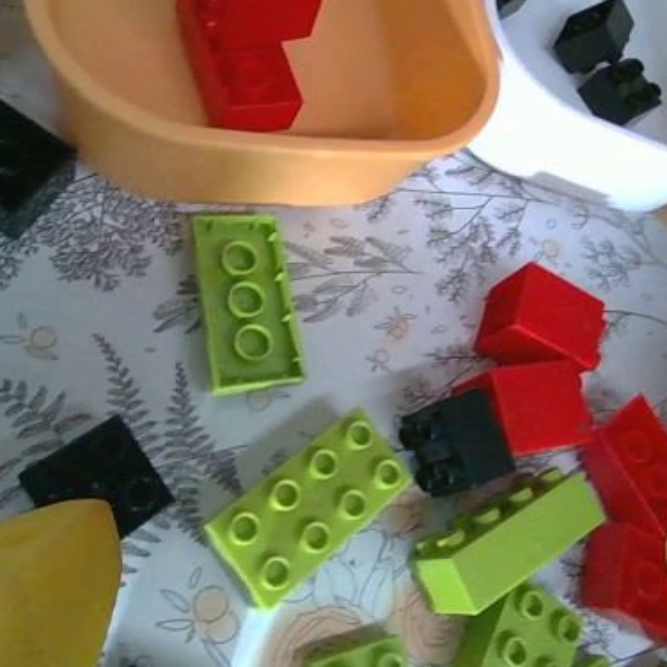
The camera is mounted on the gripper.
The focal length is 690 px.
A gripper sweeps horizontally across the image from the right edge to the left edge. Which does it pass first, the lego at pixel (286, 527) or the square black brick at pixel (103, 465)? the lego
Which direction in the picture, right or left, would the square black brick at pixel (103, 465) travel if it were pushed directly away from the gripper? left
